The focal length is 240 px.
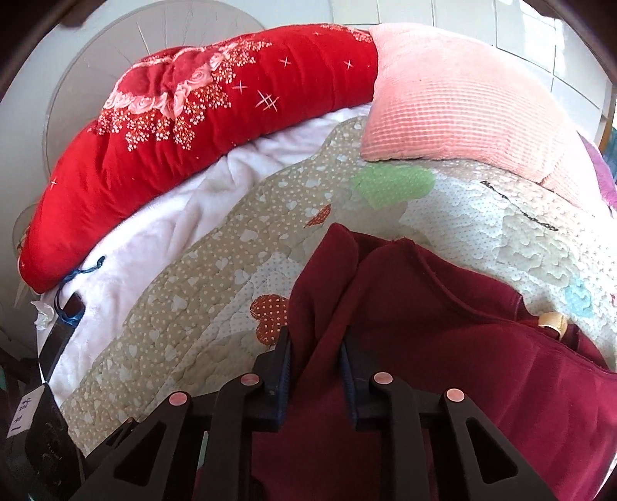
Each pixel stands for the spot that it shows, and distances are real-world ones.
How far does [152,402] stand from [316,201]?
0.840 feet

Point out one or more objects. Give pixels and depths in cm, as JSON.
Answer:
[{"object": "pink pillow", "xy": [456, 103], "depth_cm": 17.2}, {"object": "long red pillow", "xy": [185, 123], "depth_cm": 23.7}, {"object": "garment", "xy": [442, 347], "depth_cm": 11.7}, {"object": "white blanket", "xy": [162, 234], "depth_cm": 26.0}]

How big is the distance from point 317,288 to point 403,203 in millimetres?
145

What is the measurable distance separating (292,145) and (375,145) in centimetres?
15.2

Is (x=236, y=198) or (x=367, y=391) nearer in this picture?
(x=367, y=391)

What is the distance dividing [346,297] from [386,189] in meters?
0.159

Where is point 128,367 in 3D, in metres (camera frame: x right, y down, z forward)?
(-0.177, 0.093, 0.169)

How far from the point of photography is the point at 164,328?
0.612 ft

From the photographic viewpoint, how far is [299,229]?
227 mm

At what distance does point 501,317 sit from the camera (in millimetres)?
123

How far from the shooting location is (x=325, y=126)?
34.8 centimetres

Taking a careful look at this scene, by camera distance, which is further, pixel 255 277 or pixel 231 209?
pixel 231 209

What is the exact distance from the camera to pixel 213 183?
288 millimetres

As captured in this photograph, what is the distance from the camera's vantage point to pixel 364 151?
0.246 m

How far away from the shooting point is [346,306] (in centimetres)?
11.9

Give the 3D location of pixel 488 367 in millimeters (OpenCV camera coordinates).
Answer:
(105, 55, 103)

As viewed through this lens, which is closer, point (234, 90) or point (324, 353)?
point (324, 353)

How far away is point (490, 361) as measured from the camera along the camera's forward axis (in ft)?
0.342
